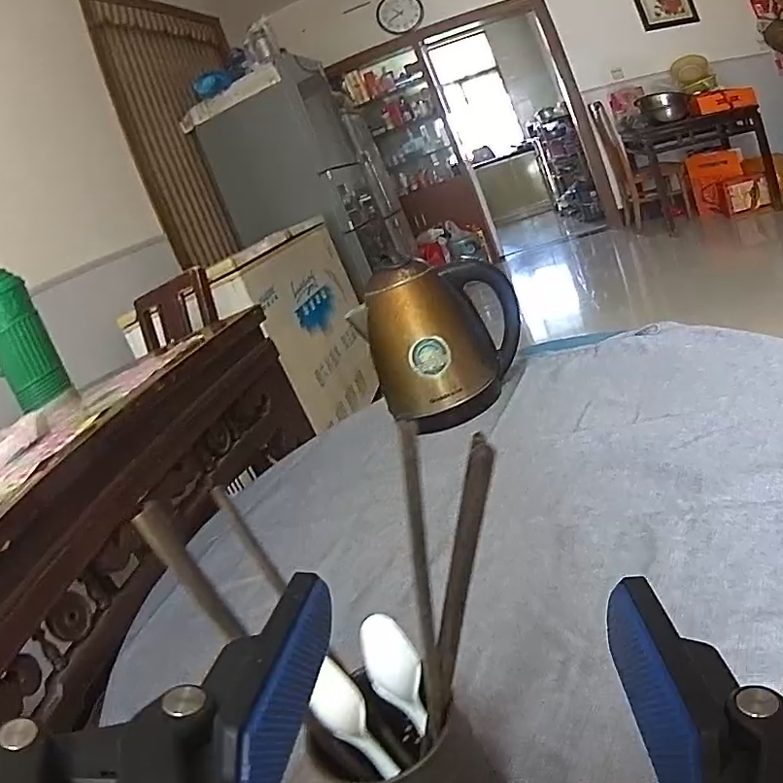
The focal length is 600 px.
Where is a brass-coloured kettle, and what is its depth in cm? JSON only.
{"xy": [439, 362], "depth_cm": 74.9}
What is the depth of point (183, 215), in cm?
258.5
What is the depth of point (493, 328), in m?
0.813
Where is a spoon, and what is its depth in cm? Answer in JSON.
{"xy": [336, 704], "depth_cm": 26.6}
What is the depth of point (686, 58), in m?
3.690
